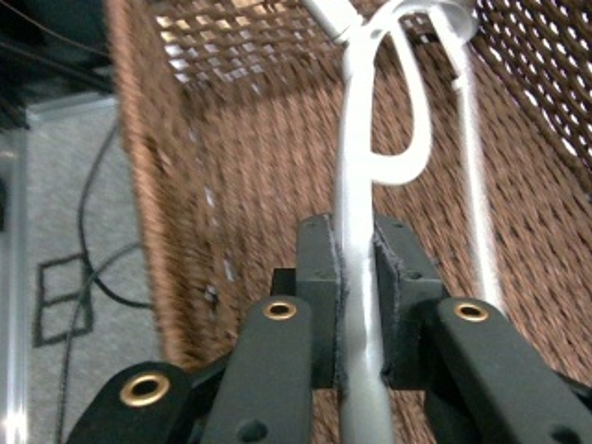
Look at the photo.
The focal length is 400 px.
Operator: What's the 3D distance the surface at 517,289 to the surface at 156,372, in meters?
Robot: The distance is about 0.226 m.
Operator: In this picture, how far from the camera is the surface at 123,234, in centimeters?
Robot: 103.0 cm.
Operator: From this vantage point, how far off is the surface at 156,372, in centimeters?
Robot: 6.2 cm or so.
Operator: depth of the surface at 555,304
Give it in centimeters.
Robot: That's 22.4 cm.
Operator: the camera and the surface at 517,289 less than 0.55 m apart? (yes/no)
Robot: Yes.
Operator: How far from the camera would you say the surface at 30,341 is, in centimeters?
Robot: About 93.4 cm.
